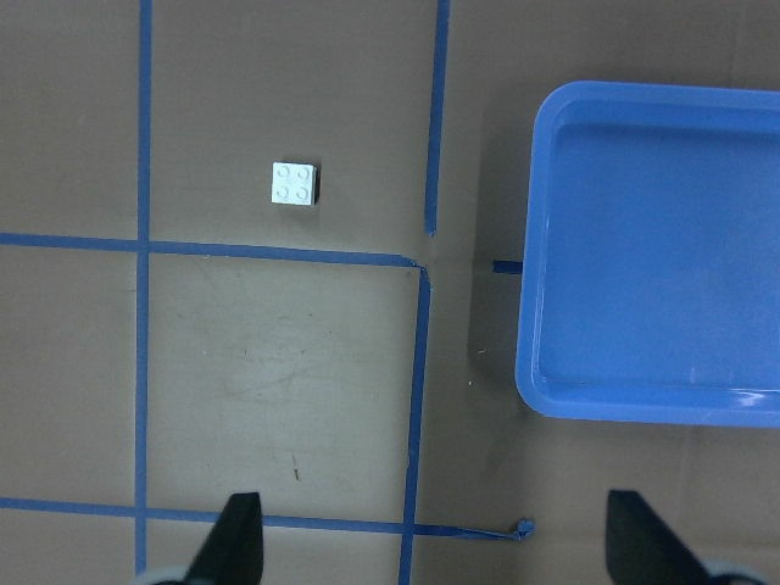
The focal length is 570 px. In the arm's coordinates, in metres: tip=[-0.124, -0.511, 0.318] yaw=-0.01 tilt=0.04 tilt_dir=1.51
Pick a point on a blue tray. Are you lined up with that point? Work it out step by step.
Blue tray: pixel (651, 301)
Spot straight below the gripper: (410, 333)
Offset right in the picture ≈ 0.206 m
Offset up in the picture ≈ 0.022 m
Picture right, in the arm's axes = (cos(yaw), sin(yaw)) = (cos(-0.01), sin(-0.01)) = (1.000, -0.010)
Picture up, in the arm's axes = (-sin(yaw), cos(yaw)) = (0.010, 1.000)
Move = offset right × picture right + offset up × picture up = 0.206 × (1.000, -0.010) + 0.022 × (0.010, 1.000) = (0.206, 0.020) m
Goal = tip + move = (-0.124, -0.511) + (0.206, 0.020) = (0.082, -0.491) m
Distance to move = √(0.206² + 0.020²) = 0.207 m
Lined up (within 0.02 m)? 0.207 ≥ 0.02, so no
